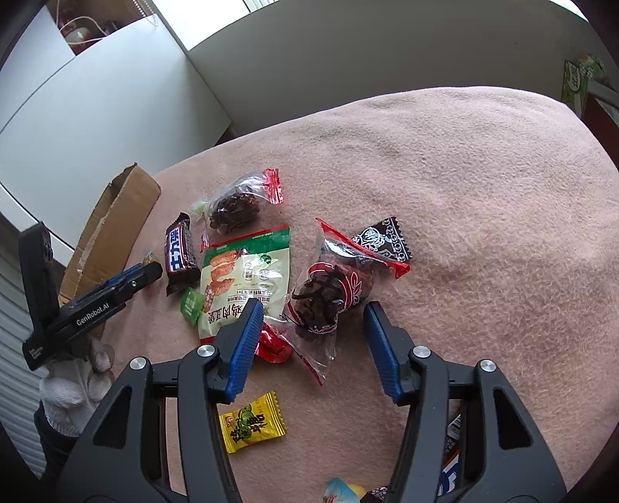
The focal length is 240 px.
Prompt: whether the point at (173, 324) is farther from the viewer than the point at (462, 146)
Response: yes

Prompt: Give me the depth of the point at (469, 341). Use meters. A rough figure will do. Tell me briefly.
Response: 0.09 m.

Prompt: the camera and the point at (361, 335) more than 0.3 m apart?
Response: no

